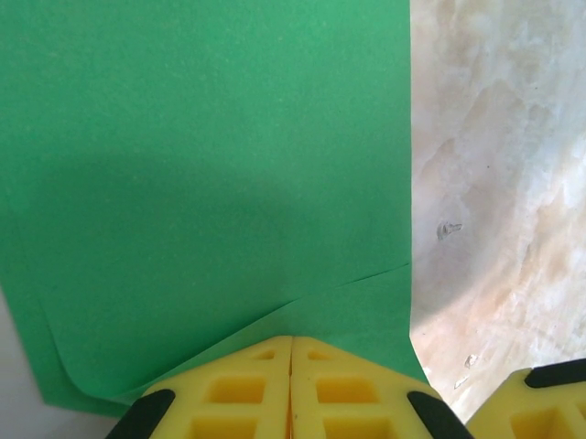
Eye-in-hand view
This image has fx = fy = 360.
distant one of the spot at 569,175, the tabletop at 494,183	the spot at 569,175
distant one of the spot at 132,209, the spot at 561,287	the spot at 561,287
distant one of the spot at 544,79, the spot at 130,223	the spot at 544,79
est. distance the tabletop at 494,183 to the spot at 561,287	11.9cm
